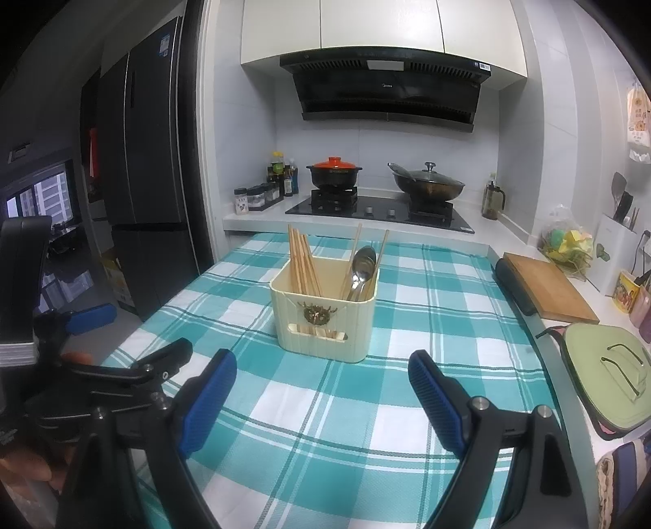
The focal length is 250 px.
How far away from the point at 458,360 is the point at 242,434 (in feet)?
1.222

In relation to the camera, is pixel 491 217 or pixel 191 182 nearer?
pixel 191 182

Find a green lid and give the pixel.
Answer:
(606,374)

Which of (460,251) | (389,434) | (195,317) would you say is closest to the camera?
(389,434)

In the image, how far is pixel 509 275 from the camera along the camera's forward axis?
0.538m

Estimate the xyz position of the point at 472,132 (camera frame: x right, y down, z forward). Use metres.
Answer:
(0.799, -0.786, 0.970)

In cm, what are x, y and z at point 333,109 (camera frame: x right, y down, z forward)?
(6.5, -87.5, 105.6)

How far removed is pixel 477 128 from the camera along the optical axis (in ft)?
3.102

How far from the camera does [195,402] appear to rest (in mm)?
77

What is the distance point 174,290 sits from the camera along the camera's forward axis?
1.196 metres

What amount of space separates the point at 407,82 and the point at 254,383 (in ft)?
4.123

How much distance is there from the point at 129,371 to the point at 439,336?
0.481 m

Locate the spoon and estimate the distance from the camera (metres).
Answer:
[362, 265], 0.420 metres

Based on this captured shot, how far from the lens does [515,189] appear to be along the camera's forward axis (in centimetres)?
82.6

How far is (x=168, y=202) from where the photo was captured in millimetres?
941

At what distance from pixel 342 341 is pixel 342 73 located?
1.151 meters

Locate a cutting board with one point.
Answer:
(545, 285)

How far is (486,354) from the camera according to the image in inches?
15.15

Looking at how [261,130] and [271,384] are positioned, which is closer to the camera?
[271,384]

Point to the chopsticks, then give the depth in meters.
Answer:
[301, 265], 0.455 meters

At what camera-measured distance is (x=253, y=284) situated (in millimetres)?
619
